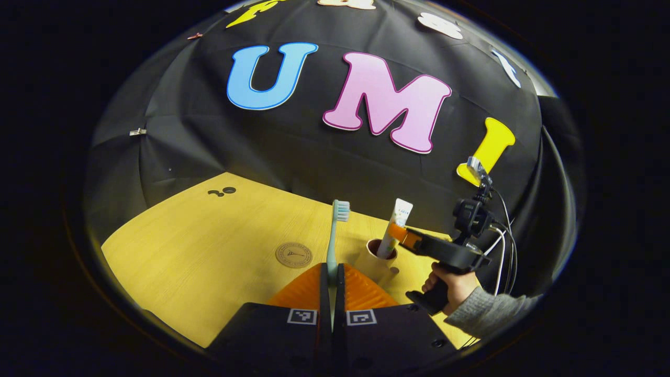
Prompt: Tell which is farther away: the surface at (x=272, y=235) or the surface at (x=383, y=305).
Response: surface at (x=272, y=235)

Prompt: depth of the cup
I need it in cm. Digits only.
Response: 31.7

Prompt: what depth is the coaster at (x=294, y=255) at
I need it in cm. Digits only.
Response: 38.5

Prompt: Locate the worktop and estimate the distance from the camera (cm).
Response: (x=209, y=246), 30.1 centimeters

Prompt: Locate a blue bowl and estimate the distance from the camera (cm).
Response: No blue bowl visible

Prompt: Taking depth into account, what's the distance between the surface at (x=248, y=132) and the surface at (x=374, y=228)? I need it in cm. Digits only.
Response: 62.7

